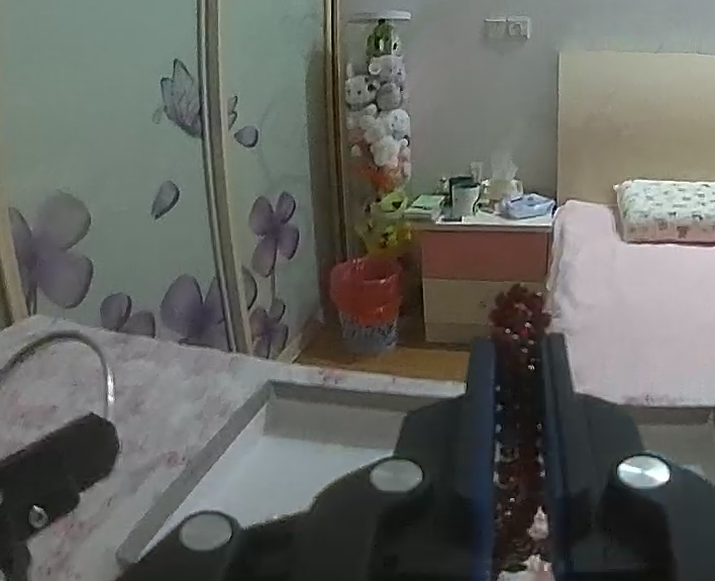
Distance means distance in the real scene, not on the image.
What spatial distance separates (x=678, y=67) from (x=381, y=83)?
3.583 ft

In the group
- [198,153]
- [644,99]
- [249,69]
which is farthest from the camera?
[644,99]

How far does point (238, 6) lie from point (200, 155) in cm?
46.6

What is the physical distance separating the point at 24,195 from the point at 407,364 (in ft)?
4.595

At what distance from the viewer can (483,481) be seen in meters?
0.081

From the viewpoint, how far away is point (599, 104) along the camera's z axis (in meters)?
2.044

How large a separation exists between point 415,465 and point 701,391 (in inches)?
42.93

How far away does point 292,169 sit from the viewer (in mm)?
2157

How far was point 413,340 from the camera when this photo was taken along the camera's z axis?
230.4cm

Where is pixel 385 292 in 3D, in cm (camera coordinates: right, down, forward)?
(9.6, 0.7, 216.8)

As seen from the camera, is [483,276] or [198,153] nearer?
[198,153]

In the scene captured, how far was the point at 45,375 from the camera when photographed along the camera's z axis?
0.565 m

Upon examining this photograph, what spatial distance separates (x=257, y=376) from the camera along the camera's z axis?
559mm

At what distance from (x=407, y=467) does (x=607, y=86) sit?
2.255 meters

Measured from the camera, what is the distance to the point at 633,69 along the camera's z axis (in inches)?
77.43

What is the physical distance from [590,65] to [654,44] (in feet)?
0.876

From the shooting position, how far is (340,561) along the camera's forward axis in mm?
70

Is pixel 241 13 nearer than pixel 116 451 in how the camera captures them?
No

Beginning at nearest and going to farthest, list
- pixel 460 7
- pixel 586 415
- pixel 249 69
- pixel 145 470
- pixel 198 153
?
pixel 586 415 → pixel 145 470 → pixel 198 153 → pixel 249 69 → pixel 460 7

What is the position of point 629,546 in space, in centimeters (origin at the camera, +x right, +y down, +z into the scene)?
(3.3, 3.4, 7.0)

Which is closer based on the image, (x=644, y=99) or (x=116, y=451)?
(x=116, y=451)

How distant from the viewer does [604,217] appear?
1.970 meters

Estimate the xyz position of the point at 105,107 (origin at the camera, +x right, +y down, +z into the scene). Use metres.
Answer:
(-0.591, -0.381, 1.288)
